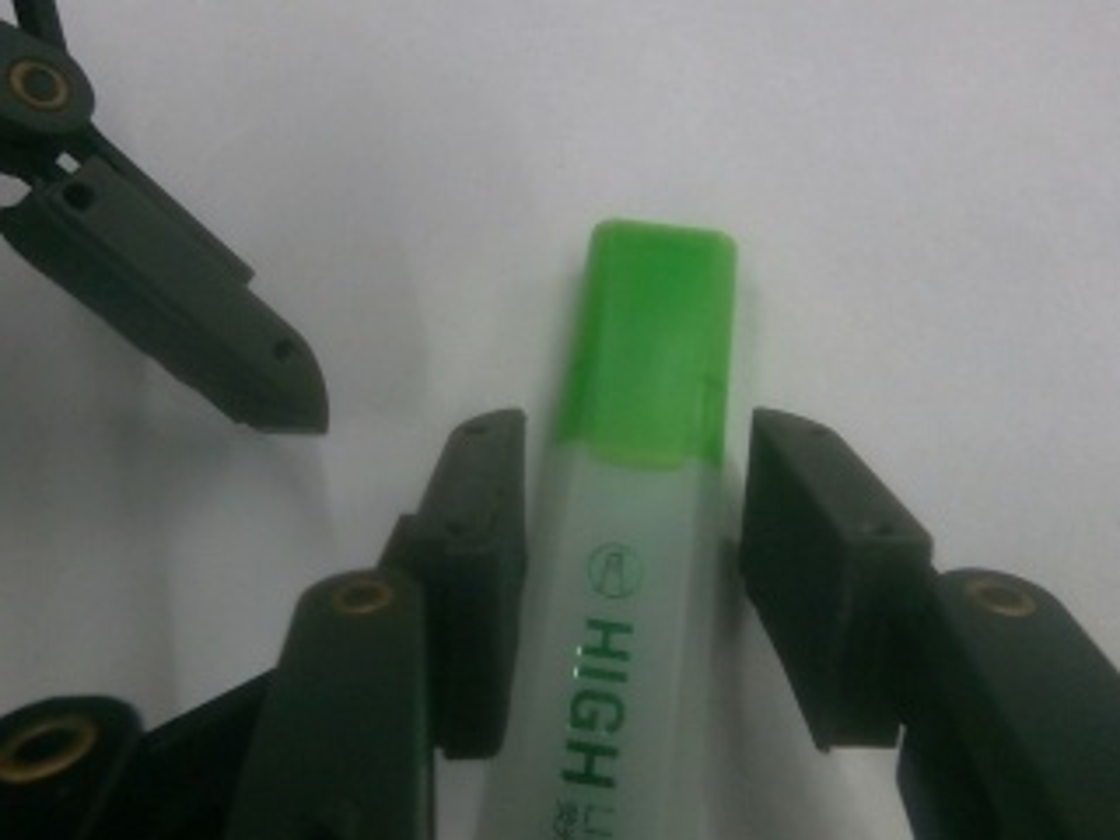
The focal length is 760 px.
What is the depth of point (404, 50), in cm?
15.5
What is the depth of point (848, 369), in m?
0.122
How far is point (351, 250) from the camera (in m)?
0.135
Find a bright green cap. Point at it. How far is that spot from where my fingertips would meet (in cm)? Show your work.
Where the fingertips would meet: at (628, 478), depth ≈ 11.2 cm
Bright green cap: at (649, 358), depth ≈ 9.6 cm
Forward = object depth - fingertip depth = 9.6 - 11.2 = -1.6 cm
Right of the fingertips ≈ 0.1 cm
Down from the fingertips ≈ -1.6 cm
Total distance = sqrt(forward^2 + right^2 + down^2) = sqrt((-1.6)^2 + 0.1^2 + (-1.6)^2) = 2.3 cm
